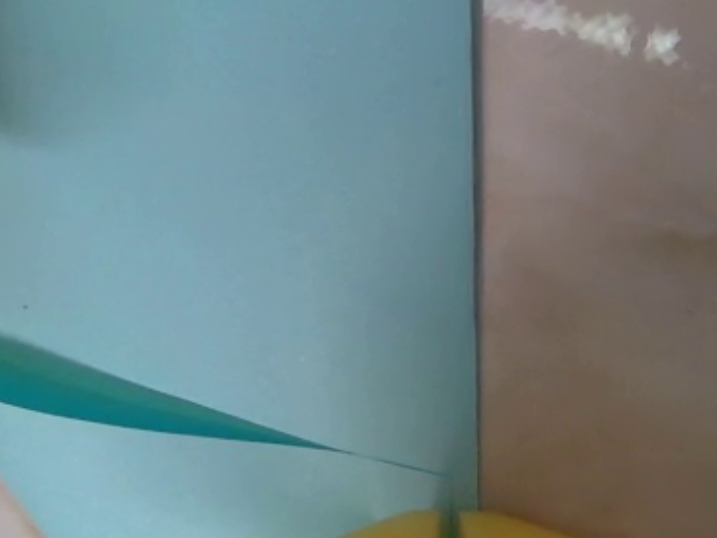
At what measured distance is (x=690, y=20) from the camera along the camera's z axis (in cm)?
6.4

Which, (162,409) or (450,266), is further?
(162,409)

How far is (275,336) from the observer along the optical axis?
9.7cm

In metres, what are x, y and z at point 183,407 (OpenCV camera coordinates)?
(-0.023, 0.019, 0.109)

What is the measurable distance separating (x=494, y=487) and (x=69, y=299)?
0.065 m

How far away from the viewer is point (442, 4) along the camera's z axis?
0.075 meters

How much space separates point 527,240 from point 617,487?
28 mm

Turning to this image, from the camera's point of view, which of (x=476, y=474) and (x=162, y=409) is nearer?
(x=476, y=474)

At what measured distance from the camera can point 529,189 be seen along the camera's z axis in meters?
0.076

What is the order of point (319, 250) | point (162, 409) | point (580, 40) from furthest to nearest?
point (162, 409) → point (319, 250) → point (580, 40)

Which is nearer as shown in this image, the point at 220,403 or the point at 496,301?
the point at 496,301

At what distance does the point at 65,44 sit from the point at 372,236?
48 millimetres

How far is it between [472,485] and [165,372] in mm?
45

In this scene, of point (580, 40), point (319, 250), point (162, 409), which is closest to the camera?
point (580, 40)

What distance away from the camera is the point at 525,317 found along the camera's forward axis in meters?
0.080

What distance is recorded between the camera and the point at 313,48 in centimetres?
8.3

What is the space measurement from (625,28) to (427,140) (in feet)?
0.075

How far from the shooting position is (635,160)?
7.0 centimetres

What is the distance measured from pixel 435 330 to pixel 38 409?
71mm

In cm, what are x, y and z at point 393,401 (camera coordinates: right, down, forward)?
(0.4, 1.6, 9.1)

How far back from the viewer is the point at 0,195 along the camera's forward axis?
0.377 ft

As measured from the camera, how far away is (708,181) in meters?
0.067

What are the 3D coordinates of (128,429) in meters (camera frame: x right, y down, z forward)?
(-0.033, 0.023, 0.116)
